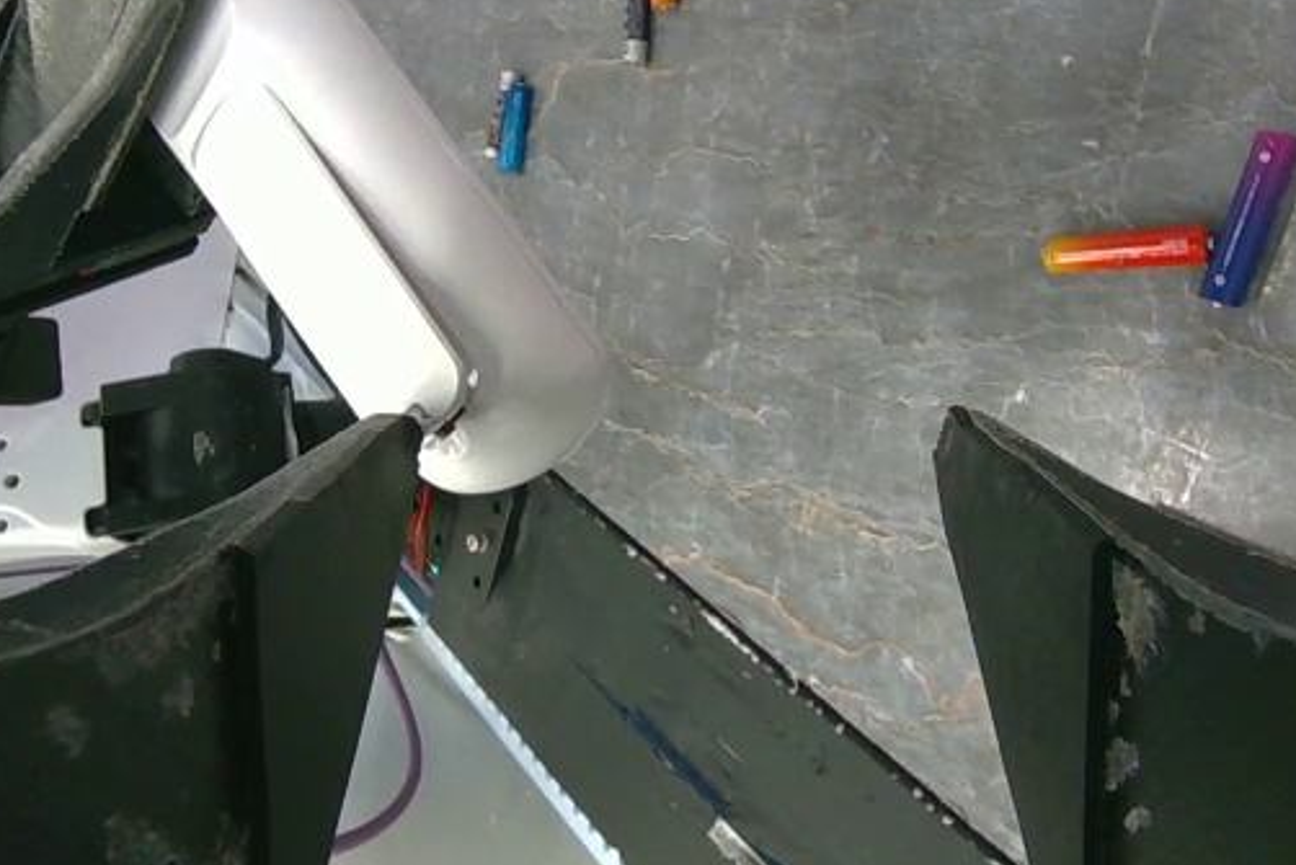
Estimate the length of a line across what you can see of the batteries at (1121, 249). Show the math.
Physical size ≈ 4.3 cm
Edge pixels: (1041, 255), (1211, 244)
Size in the image = √((1211 − 1041)² + (255 − 244)²) = 170 px
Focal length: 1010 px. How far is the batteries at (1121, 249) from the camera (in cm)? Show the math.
Depth = focal length × physical size ÷ size in the image = 1010 × 4.3 ÷ 170 = 25.5 cm
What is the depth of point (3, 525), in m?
0.411
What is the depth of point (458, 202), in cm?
15.5
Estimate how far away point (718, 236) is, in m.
0.385
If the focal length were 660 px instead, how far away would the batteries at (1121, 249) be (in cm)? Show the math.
Depth = focal length × physical size ÷ size in the image = 660 × 4.3 ÷ 170 = 16.7 cm
